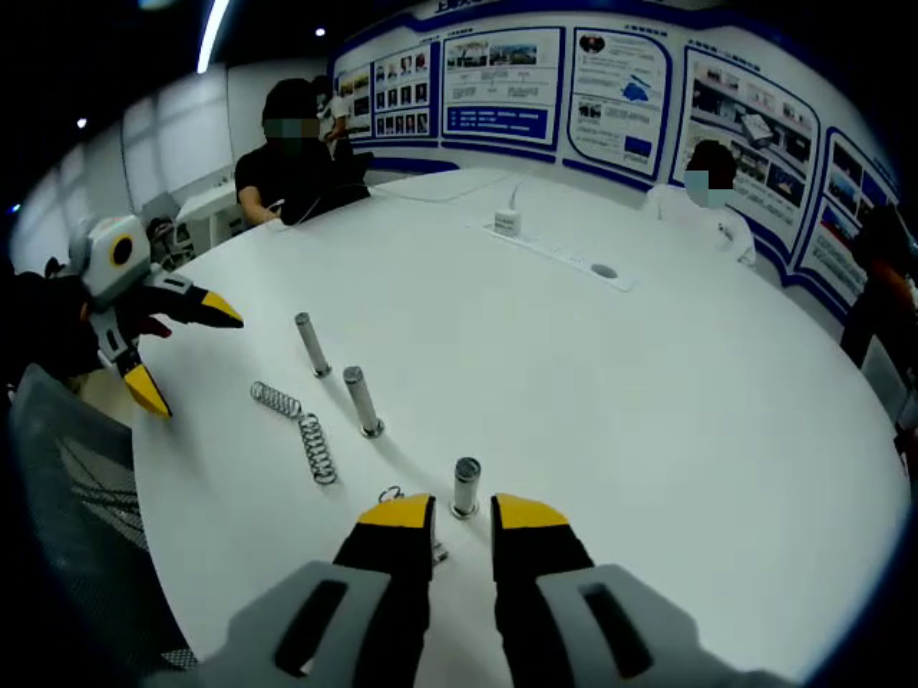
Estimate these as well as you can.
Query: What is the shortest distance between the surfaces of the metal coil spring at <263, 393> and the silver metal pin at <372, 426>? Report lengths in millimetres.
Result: 53 mm
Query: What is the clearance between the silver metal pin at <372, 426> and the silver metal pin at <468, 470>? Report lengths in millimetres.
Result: 69 mm
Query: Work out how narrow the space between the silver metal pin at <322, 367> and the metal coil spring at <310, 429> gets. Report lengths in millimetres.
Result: 47 mm
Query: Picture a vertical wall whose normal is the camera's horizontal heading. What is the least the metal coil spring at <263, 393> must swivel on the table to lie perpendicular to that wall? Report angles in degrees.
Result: 73 degrees
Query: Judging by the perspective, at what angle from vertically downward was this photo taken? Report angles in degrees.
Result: 48 degrees
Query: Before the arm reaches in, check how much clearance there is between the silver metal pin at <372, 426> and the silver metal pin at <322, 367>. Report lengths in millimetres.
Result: 64 mm
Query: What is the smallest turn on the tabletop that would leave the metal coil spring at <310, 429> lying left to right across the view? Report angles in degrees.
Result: 59 degrees
